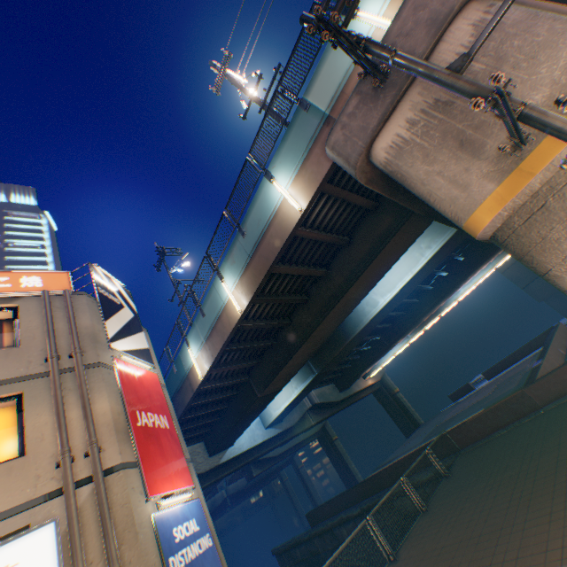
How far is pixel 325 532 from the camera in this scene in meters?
19.7

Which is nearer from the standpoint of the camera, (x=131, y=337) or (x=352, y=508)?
(x=131, y=337)

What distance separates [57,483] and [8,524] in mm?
871

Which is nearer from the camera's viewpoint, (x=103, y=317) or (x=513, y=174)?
(x=513, y=174)

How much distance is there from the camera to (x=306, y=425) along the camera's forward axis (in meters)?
29.0

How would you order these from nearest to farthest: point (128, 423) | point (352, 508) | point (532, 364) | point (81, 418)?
point (81, 418)
point (128, 423)
point (352, 508)
point (532, 364)

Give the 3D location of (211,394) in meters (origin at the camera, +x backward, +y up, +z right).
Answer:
(-17.17, -6.73, -4.37)

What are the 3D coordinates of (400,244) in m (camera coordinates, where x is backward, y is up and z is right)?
(-11.53, 1.60, 4.74)

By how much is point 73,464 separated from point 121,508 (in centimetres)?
152

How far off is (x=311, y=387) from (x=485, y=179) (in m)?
20.5

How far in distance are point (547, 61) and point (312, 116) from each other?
5.76 meters

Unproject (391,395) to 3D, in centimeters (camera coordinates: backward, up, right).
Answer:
(-3884, -1536, 1475)

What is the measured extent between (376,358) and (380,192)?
2514 centimetres

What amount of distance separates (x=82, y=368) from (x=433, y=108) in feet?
34.9

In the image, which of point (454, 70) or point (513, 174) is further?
point (513, 174)

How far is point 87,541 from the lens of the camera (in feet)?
19.2

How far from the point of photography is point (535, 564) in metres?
4.88

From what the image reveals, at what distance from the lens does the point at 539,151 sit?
15.1 feet

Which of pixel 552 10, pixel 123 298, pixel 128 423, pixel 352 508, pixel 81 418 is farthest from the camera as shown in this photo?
pixel 352 508

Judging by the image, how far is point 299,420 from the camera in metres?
29.0

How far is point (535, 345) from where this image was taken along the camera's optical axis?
92.7ft

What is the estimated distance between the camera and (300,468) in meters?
60.6

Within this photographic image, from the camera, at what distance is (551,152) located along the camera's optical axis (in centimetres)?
450
